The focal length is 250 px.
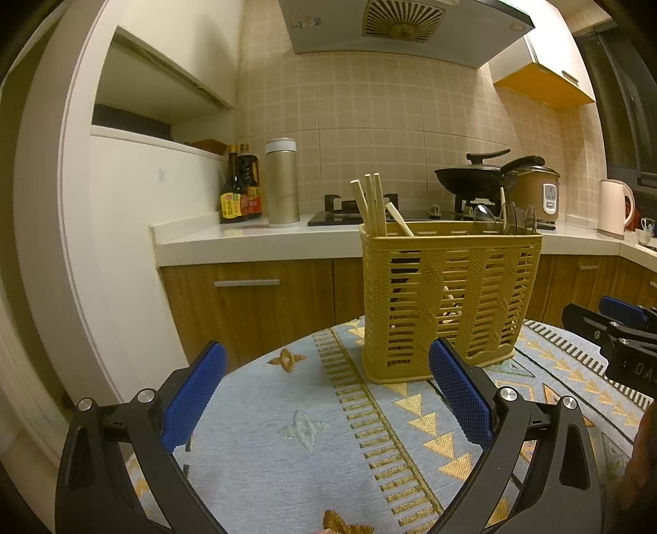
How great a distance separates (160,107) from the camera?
649 mm

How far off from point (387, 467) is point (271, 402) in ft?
0.40

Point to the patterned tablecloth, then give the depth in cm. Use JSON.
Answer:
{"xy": [296, 431], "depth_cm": 18.0}

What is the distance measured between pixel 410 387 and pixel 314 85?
1113 millimetres

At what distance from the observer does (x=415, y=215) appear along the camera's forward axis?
2.186ft

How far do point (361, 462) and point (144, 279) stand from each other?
517mm

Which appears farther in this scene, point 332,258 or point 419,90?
point 419,90

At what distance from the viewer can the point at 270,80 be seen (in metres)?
0.84

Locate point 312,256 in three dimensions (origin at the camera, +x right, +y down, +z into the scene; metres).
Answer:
(-0.029, -0.030, 0.464)

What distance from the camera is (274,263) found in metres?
0.48

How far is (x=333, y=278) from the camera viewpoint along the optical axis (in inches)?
19.24

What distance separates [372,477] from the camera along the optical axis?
133 mm

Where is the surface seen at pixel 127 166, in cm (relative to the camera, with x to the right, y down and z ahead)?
(-40.3, -21.1, 35.2)

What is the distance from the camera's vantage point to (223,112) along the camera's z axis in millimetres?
868

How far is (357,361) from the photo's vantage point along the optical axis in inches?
10.50

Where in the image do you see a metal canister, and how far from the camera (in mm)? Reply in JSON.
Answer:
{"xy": [283, 182], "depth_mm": 519}

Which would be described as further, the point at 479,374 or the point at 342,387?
the point at 342,387

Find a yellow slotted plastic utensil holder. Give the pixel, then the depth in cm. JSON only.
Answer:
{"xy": [442, 304], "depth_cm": 19.8}

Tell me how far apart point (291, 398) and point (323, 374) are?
4.6 centimetres

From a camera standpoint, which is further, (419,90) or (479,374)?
(419,90)

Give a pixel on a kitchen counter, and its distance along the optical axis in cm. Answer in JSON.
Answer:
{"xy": [254, 237], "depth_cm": 45.7}
